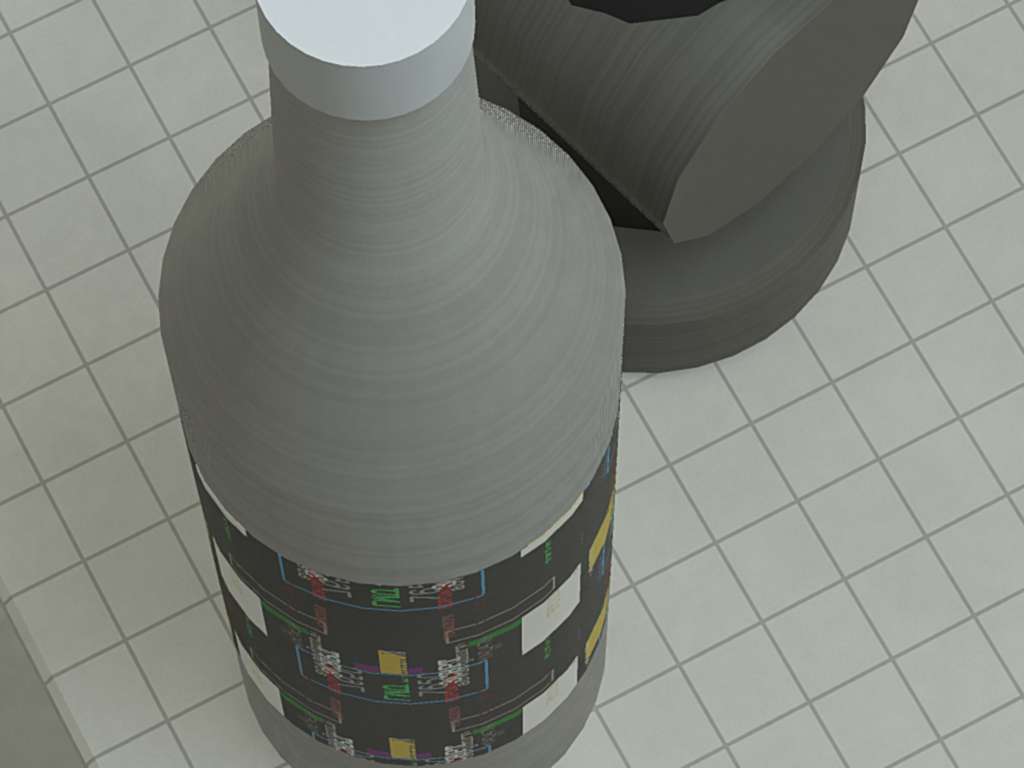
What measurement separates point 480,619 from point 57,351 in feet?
0.60

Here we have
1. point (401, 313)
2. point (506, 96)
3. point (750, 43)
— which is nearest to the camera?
point (401, 313)

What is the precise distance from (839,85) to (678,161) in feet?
0.17

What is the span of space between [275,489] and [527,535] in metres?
0.05

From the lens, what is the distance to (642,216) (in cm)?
80.2

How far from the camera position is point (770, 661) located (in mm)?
811

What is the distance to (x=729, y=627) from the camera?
814 mm

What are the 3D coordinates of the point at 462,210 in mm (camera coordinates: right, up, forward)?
(-7, 26, 585)

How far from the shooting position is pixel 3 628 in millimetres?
1771

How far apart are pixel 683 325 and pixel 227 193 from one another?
0.688 ft

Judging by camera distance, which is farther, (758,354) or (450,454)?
(758,354)

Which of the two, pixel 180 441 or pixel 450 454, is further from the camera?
pixel 180 441

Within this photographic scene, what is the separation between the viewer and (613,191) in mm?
792

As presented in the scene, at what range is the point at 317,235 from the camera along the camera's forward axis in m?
0.58

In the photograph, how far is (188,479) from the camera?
0.83m

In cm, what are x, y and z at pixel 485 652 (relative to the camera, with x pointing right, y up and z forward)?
(-0.5, -4.8, 70.3)

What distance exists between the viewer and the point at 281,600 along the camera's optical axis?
0.69 metres
